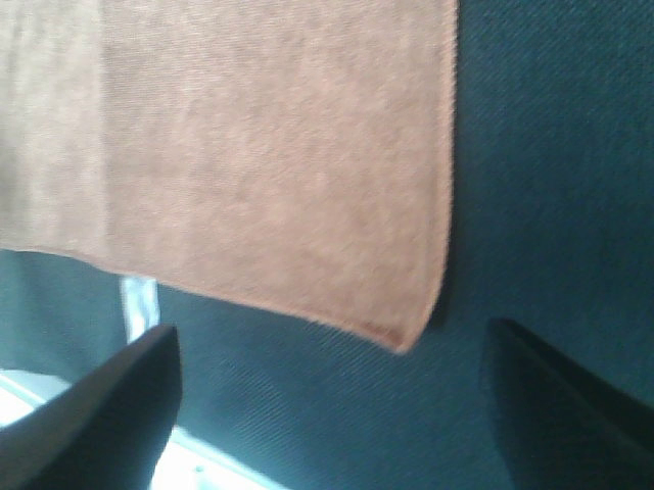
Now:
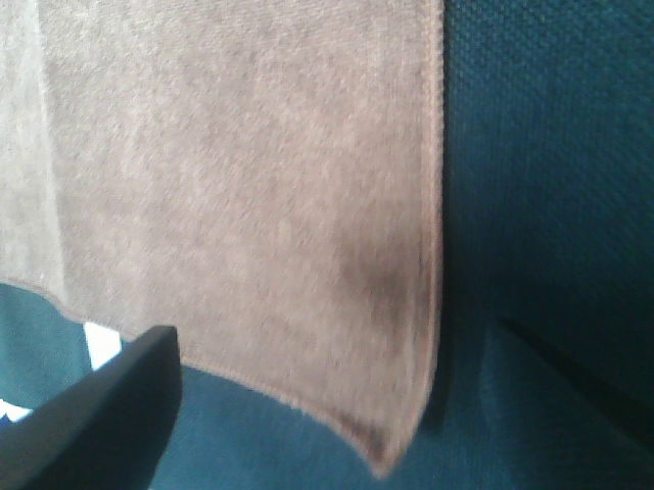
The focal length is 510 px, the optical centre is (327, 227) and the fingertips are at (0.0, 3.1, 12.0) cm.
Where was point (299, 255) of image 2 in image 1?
[333, 199]
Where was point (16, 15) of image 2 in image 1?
[67, 8]
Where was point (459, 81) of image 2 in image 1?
[468, 58]
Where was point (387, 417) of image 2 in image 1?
[403, 318]
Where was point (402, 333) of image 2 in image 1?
[416, 253]
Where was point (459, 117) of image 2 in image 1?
[468, 84]
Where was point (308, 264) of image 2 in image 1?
[340, 206]
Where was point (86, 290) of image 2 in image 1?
[127, 245]
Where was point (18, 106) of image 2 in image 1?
[64, 87]
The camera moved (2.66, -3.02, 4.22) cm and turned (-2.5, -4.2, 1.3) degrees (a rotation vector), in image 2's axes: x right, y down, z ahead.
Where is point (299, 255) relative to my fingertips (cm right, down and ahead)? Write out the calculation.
Same point in image 1: (333, 199)
Lens distortion: small
Without the rotation = (333, 199) rotated by (2.5, 4.2, -1.3) degrees = (370, 176)
Parallax in y = 176 - 255 = -79 px
Pixels from centre = 176 - 227 = -51 px
Depth = (focal length * move down - pixels from centre * move ahead) / parallax = (510 * (-3.02) - (-51) * 4.22) / (-79) = (-1540.2 - (-215.22)) / (-79) = -1324.98 / (-79) = 16.8 cm
Right of the camera = (x - centre x) * depth / focal length = (299 - 327) * 16.8 / 510 = -0.9 cm
Down from the camera = (y - centre y) * depth / focal length = (255 - 227) * 16.8 / 510 = 0.9 cm
Offset = (right, down, depth) - fingertips = (-0.9, 0.9, 16.8) - (0.0, 3.1, 12.0) = (-0.9, -2.2, 4.8) cm
Between the fingers? no
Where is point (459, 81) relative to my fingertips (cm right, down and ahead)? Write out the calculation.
Same point in image 1: (468, 58)
Lens distortion: small
Without the rotation = (468, 58) rotated by (2.5, 4.2, -1.3) degrees = (507, 25)
Parallax in y = 25 - 81 = -56 px
Pixels from centre = 25 - 227 = -202 px
Depth = (focal length * move down - pixels from centre * move ahead) / parallax = (510 * (-3.02) - (-202) * 4.22) / (-56) = (-1540.2 - (-852.44)) / (-56) = -687.76 / (-56) = 12.3 cm
Right of the camera = (x - centre x) * depth / focal length = (459 - 327) * 12.3 / 510 = 3.2 cm
Down from the camera = (y - centre y) * depth / focal length = (81 - 227) * 12.3 / 510 = -3.5 cm
Offset = (right, down, depth) - fingertips = (3.2, -3.5, 12.3) - (0.0, 3.1, 12.0) = (3.2, -6.6, 0.3) cm
Between the fingers? no
